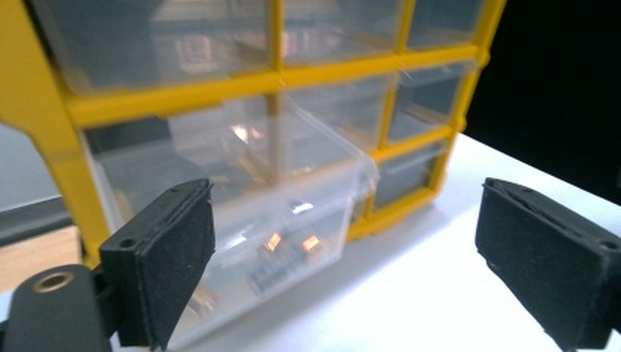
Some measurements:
the spot at pixel [65, 72] ↔ the spot at pixel [97, 275] distance (cm) = 13
range the spot at pixel [554, 65] to the spot at pixel [419, 277] (cm) = 85
farther from lens, the spot at pixel [419, 277] or the spot at pixel [65, 72] = spot at pixel [419, 277]
